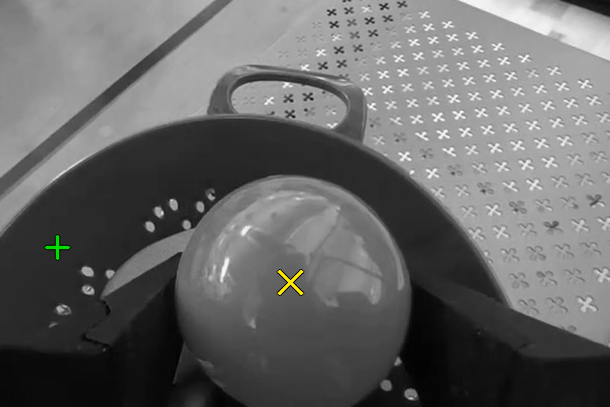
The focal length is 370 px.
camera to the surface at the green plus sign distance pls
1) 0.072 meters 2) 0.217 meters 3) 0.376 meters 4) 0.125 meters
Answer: 4
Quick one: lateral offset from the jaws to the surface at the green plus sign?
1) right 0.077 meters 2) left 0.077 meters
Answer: 2
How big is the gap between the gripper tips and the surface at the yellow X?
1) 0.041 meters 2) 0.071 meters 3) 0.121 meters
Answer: 1
